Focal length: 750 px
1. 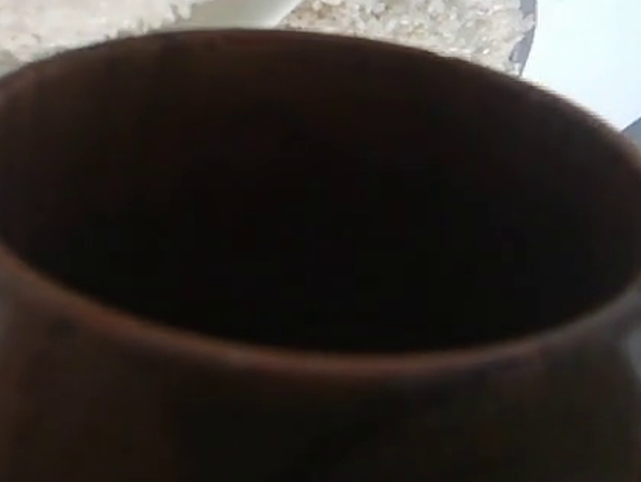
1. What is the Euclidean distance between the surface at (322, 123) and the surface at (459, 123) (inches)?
0.8 inches.
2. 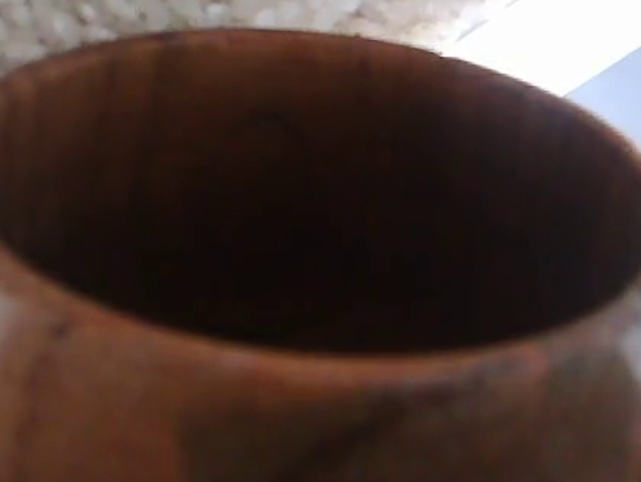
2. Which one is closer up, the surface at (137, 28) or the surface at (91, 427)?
The surface at (91, 427).
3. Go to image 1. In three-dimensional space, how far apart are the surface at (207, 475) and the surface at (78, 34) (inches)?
5.1 inches.
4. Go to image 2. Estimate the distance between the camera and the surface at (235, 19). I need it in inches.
3.9 inches.
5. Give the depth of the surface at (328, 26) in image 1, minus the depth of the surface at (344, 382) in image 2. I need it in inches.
6.3 inches.
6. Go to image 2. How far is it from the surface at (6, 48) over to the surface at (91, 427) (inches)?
2.0 inches.
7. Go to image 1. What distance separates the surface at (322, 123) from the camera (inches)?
4.4 inches.
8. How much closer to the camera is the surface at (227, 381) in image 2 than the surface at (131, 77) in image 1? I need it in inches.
1.8 inches.
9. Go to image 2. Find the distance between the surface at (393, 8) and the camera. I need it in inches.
4.4 inches.
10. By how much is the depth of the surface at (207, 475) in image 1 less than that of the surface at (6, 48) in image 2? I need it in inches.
1.2 inches.
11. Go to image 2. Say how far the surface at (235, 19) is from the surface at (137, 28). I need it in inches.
0.5 inches.
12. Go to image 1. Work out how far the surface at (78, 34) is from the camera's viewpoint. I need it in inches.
6.3 inches.
